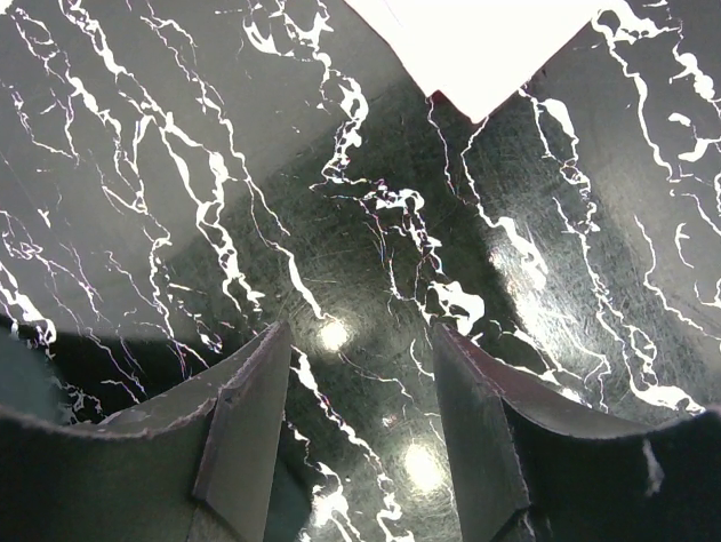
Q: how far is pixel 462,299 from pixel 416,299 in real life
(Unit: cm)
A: 3.0
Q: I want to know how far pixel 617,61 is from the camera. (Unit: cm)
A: 25.2
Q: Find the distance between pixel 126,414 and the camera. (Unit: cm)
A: 8.0
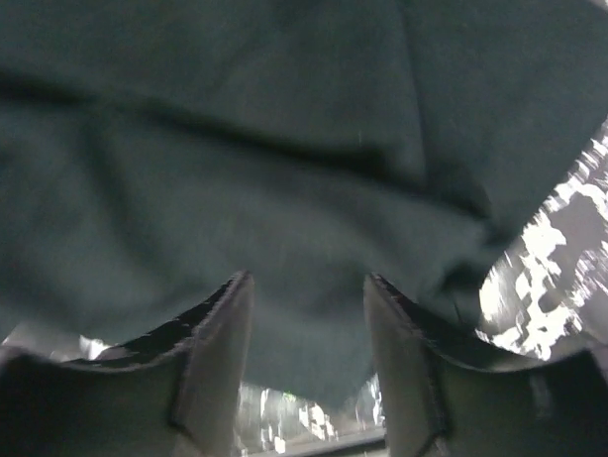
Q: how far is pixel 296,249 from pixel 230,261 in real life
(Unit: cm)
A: 4.3
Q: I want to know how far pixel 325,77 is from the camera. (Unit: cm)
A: 19.1
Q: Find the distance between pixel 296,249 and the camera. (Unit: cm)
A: 23.9
